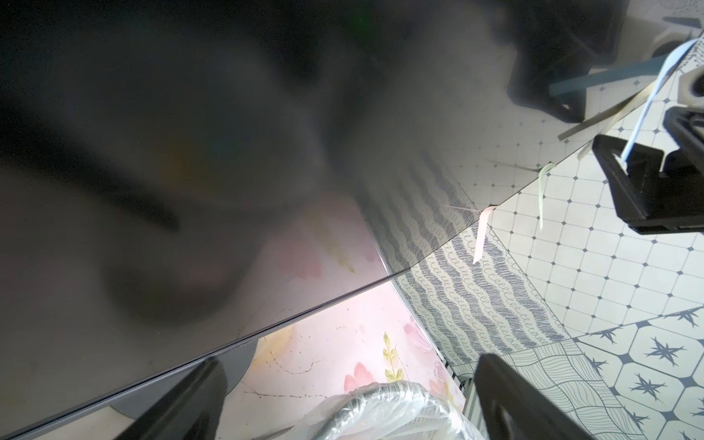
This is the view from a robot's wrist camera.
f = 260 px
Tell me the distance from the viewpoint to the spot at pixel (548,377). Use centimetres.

It's about 59.1 cm away.

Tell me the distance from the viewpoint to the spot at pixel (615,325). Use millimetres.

Depth: 496 mm.

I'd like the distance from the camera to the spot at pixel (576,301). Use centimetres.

52.1 cm.

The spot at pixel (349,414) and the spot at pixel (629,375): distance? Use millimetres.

I'd say 646 mm.

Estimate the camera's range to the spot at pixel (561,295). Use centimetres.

About 53.4 cm from the camera.

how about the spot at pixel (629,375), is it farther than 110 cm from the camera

Nope.

